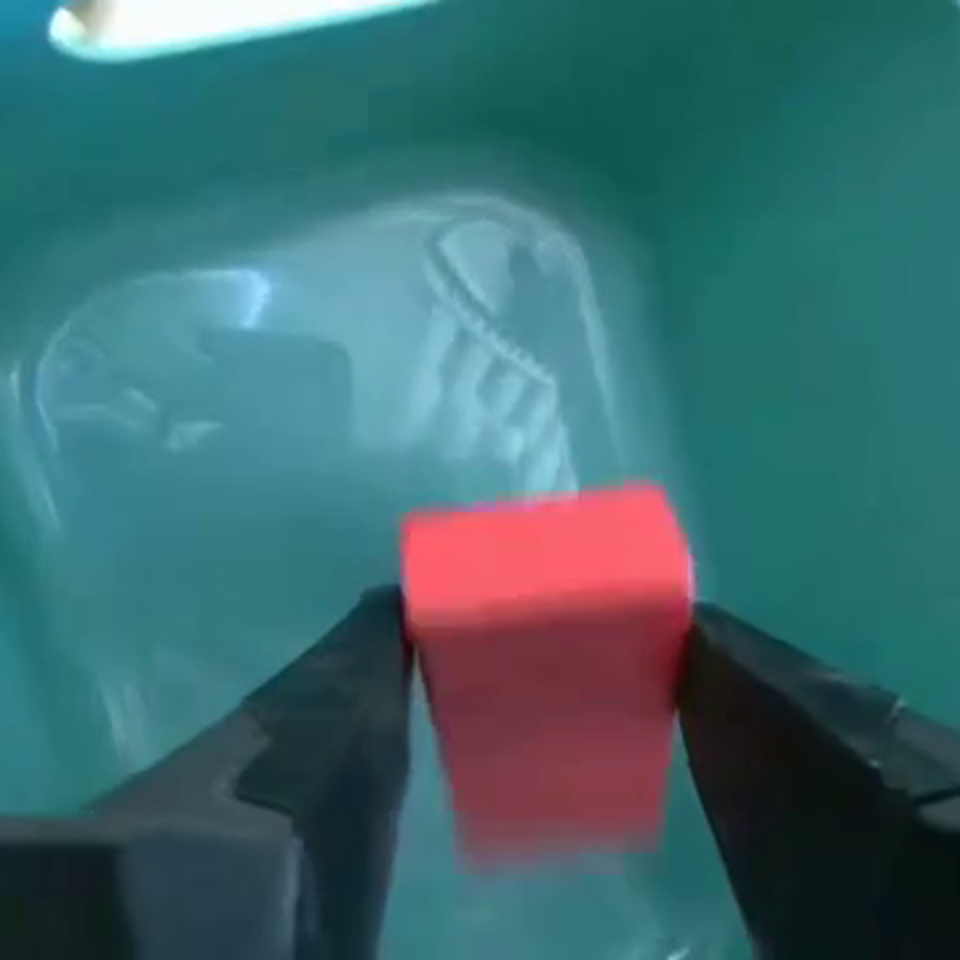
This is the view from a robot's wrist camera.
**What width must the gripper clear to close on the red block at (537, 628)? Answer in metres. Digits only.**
0.029

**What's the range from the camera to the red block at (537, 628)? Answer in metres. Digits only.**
0.092

